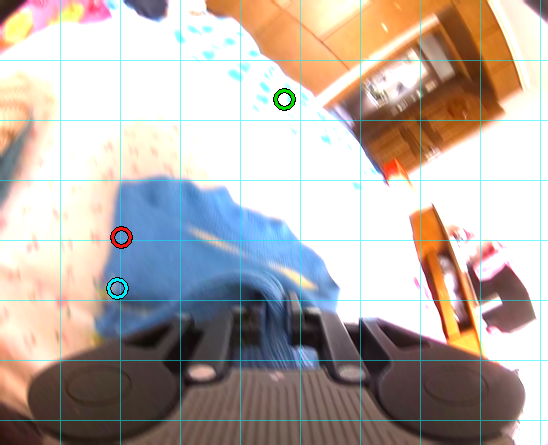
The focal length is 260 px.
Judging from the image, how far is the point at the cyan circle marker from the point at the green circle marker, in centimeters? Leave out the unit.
77.2
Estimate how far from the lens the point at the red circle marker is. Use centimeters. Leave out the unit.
21.0
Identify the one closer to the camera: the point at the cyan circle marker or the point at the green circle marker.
point at the cyan circle marker
